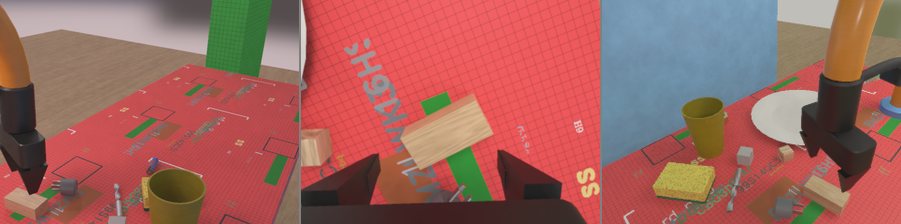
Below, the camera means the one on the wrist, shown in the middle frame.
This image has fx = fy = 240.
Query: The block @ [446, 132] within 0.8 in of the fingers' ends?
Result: no
